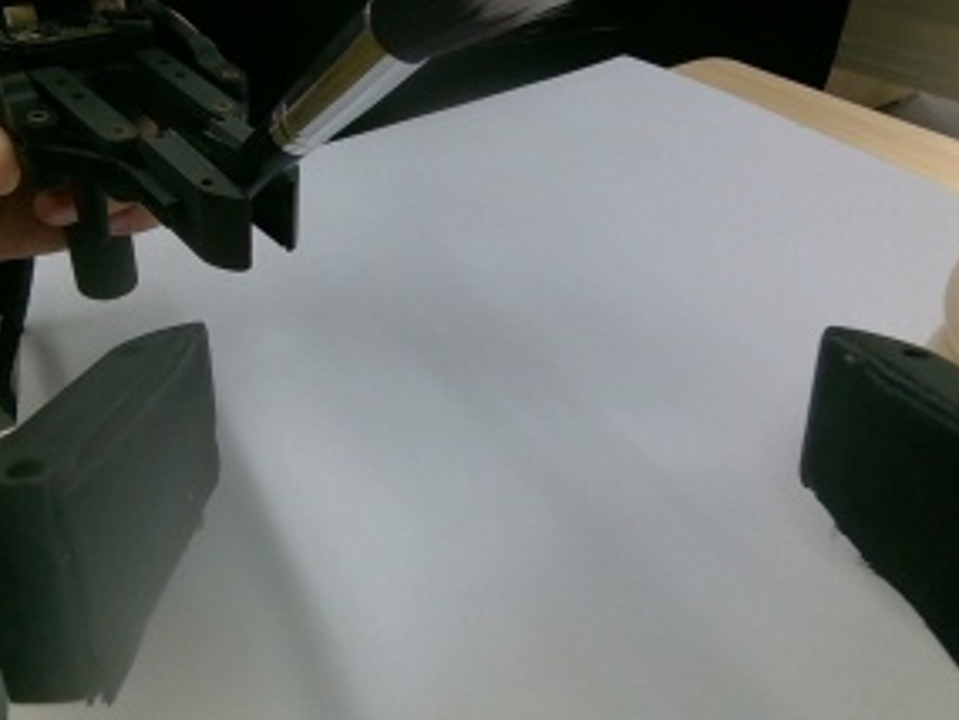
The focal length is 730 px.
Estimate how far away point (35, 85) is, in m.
0.208
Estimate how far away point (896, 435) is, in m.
0.081
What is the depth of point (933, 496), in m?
0.076
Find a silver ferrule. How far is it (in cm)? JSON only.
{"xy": [358, 79], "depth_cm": 13.5}
